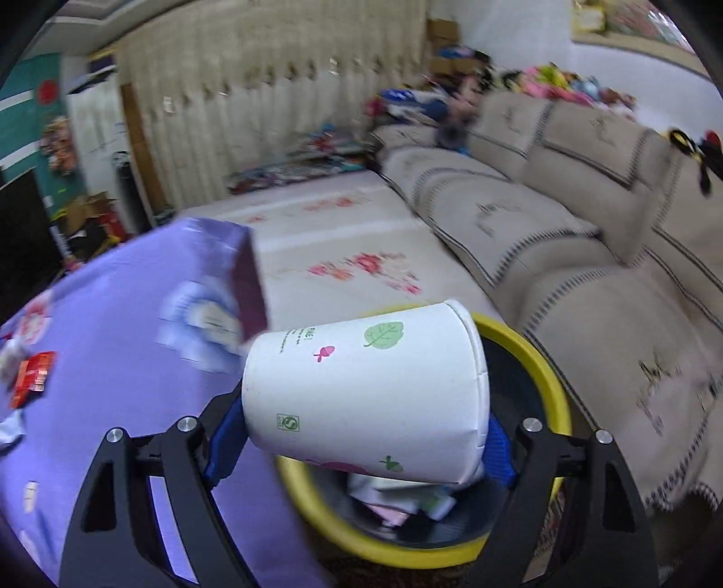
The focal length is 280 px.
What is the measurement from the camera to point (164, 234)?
321 mm

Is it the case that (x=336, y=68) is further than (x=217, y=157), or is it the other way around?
(x=217, y=157)

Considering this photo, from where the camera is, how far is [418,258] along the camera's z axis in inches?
45.67

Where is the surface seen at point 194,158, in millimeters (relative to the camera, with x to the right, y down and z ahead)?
(-1560, -1301, 2066)

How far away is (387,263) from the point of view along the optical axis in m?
1.152

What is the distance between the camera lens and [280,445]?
0.092 meters

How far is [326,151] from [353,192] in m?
0.683

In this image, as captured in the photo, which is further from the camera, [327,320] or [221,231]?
[327,320]

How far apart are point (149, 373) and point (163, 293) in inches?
4.07

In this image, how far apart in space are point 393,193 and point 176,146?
209.1 cm

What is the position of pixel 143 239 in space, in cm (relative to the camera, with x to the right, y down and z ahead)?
(-32.0, -8.3, 31.6)

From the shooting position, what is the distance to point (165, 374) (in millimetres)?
170

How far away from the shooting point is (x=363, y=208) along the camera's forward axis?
1604 millimetres

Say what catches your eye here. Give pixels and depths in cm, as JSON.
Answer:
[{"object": "paper cup", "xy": [366, 398], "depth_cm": 8.7}]

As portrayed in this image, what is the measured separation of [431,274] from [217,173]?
2283mm

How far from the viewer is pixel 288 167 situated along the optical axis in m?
2.208

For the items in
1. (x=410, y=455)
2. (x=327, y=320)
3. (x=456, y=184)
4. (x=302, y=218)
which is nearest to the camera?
(x=410, y=455)

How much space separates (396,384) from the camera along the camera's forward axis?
0.086 metres
